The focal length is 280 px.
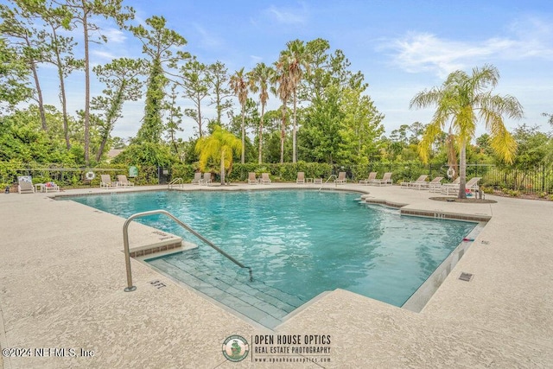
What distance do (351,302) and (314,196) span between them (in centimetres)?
1164

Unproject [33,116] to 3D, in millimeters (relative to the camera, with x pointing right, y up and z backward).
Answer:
(-24020, 6741, -27781)

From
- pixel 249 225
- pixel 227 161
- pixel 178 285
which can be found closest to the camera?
pixel 178 285

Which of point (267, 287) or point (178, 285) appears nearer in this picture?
point (178, 285)

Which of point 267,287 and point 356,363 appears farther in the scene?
point 267,287

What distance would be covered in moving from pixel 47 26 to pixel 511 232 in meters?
29.4

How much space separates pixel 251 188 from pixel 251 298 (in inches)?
537

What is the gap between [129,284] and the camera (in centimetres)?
311

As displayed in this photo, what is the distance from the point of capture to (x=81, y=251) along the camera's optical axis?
4.55 m

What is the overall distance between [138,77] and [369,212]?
81.9ft

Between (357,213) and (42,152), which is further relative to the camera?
(42,152)

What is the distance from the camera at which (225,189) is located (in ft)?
54.7

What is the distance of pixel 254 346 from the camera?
2078 mm

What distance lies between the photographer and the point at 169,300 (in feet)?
9.35

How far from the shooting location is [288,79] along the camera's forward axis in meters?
22.9

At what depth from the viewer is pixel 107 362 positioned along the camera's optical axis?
1926 millimetres

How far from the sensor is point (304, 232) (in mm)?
7059

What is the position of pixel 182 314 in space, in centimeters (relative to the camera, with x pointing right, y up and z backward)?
(-85, -118, -255)

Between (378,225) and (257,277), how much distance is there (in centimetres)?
453

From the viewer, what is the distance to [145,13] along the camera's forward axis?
76.1ft

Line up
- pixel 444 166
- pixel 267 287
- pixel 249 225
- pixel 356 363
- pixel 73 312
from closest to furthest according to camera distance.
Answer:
1. pixel 356 363
2. pixel 73 312
3. pixel 267 287
4. pixel 249 225
5. pixel 444 166

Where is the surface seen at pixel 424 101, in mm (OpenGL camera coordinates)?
(5992, 3354, -11375)

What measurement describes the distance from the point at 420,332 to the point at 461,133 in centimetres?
999
